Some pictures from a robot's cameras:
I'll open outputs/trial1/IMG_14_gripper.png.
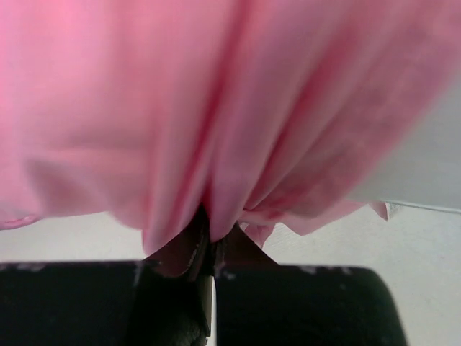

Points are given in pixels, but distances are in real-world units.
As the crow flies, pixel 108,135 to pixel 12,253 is 0.234 m.
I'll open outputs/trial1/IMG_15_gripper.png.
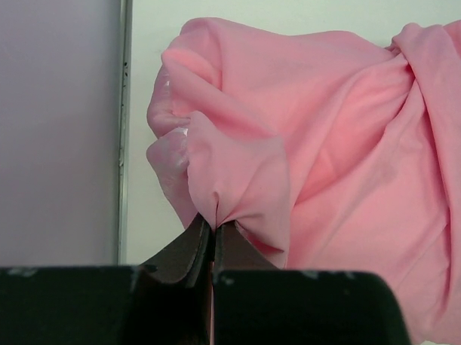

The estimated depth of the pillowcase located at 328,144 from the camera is 0.230 m.
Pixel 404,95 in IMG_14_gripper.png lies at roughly 0.163 m from the camera.
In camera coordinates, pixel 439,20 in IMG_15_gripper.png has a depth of 0.460 m.
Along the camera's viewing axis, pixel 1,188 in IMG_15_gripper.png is 0.234 m out.
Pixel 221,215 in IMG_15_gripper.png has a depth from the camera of 0.122 m.
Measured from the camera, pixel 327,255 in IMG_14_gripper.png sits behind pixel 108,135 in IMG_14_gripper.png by 0.117 m.
